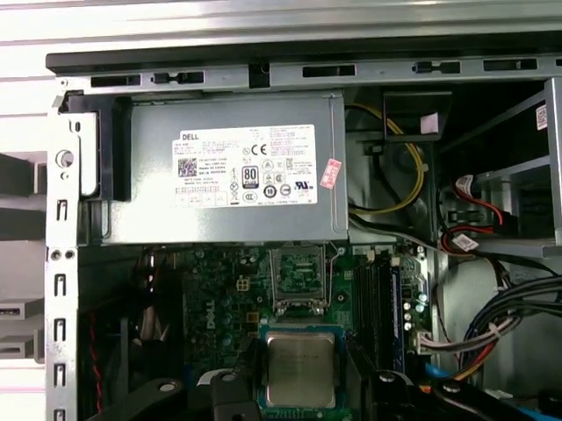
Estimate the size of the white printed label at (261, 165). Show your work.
Physical size ≈ 7.7 cm
Edge pixels: (173, 170), (316, 163)
Apparent size = √((316 − 173)² + (170 − 163)²) = 143 px
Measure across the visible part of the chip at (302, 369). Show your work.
Physical size ≈ 2.9 cm
Edge pixels: (267, 369), (335, 369)
Apparent size = 335 − 267 = 68 px
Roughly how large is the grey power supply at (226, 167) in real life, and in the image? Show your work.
Physical size ≈ 11.5 cm
Edge pixels: (132, 170), (343, 165)
Apparent size = √((343 − 132)² + (170 − 165)²) = 211 px
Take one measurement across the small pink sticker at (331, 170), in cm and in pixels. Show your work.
Physical size ≈ 1.6 cm
Edge pixels: (326, 188), (335, 159)
Apparent size = √((335 − 326)² + (188 − 159)²) = 30 px
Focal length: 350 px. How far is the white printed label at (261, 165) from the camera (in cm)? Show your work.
Distance from the camera = focal length × physical size / apparent size = 350 × 7.7 / 143 = 18.8 cm
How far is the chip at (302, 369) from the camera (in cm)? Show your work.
Distance from the camera = focal length × physical size / apparent size = 350 × 2.9 / 68 = 14.9 cm
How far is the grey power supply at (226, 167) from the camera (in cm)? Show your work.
Distance from the camera = focal length × physical size / apparent size = 350 × 11.5 / 211 = 19.1 cm
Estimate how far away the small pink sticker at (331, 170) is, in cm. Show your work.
Distance from the camera = focal length × physical size / apparent size = 350 × 1.6 / 30 = 18.7 cm
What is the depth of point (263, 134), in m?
0.187
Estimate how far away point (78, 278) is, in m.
0.174
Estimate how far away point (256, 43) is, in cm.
17.6
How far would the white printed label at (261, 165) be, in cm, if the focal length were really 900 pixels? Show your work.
Distance from the camera = focal length × physical size / apparent size = 900 × 7.7 / 143 = 48.5 cm
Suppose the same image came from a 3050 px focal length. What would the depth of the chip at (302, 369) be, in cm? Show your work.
Distance from the camera = focal length × physical size / apparent size = 3050 × 2.9 / 68 = 130.1 cm
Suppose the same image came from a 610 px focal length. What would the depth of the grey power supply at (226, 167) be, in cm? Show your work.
Distance from the camera = focal length × physical size / apparent size = 610 × 11.5 / 211 = 33.2 cm
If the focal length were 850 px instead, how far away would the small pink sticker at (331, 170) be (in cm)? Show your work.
Distance from the camera = focal length × physical size / apparent size = 850 × 1.6 / 30 = 45.3 cm
